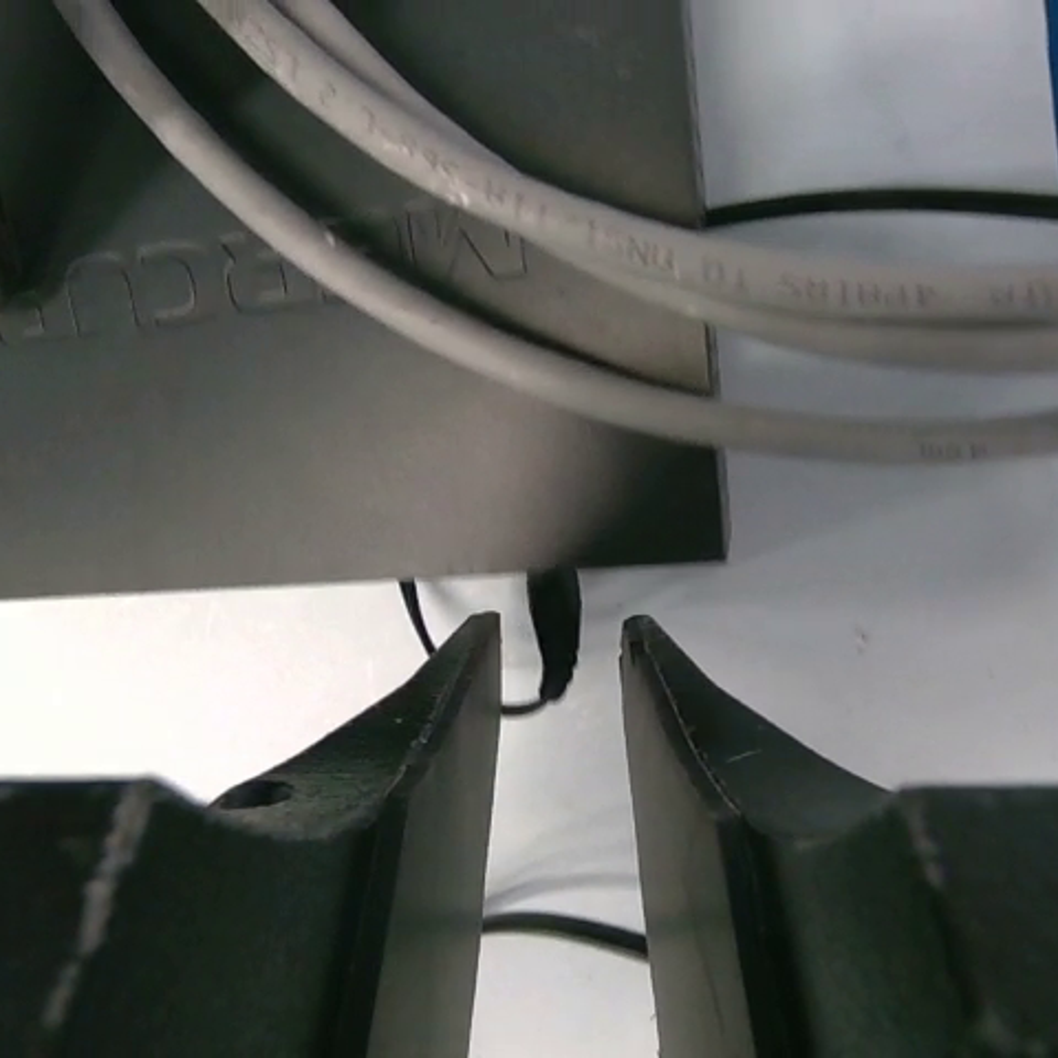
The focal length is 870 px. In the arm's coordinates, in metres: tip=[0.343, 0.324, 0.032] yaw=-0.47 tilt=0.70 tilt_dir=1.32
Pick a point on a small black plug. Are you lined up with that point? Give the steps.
Small black plug: pixel (556, 616)
Where the gripper would land if lowered straight down: (565, 621)
Gap right in the picture ≈ -0.002 m
Gap up in the picture ≈ 0.001 m
Picture right, in the arm's axes = (cos(yaw), sin(yaw)) = (cos(-0.47), sin(-0.47)) = (0.892, -0.453)
Picture up, in the arm's axes = (-sin(yaw), cos(yaw)) = (0.453, 0.892)
Move = gap right × picture right + gap up × picture up = -0.002 × (0.892, -0.453) + 0.001 × (0.453, 0.892) = (-0.001, 0.002) m
Goal = tip + move = (0.343, 0.324) + (-0.001, 0.002) = (0.342, 0.326) m
Length of the move = √((-0.001)² + 0.002²) = 0.002 m
Lined up (within 0.02 m)? 0.002 < 0.02, so yes
